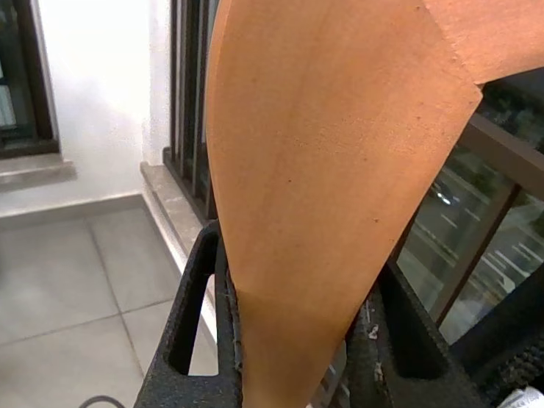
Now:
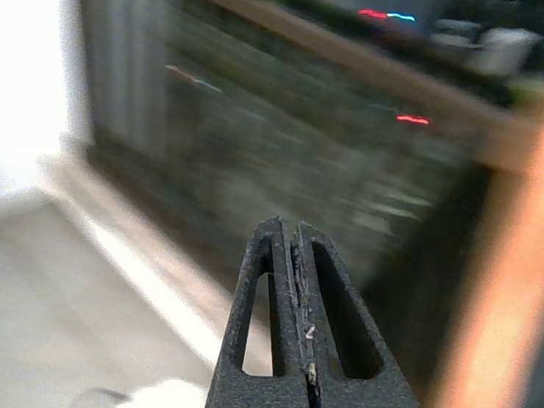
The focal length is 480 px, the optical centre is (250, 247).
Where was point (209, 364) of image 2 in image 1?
hidden
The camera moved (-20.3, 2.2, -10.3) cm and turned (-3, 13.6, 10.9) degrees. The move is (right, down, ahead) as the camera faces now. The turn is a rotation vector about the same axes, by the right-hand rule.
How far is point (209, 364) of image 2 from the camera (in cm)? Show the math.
Match in image 1: hidden, so can't triangulate
Estimated depth ≈ 155.2 cm
